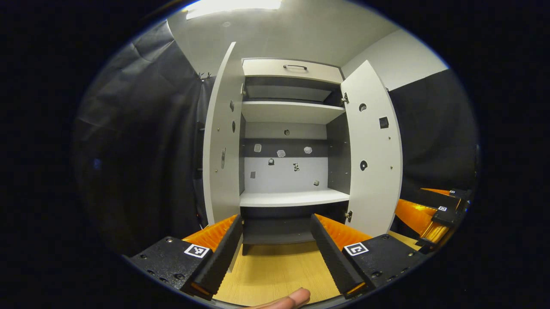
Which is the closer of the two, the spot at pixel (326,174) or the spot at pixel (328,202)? the spot at pixel (328,202)
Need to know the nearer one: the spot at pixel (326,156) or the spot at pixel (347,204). the spot at pixel (347,204)
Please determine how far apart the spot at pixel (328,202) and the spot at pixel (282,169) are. about 0.358 m
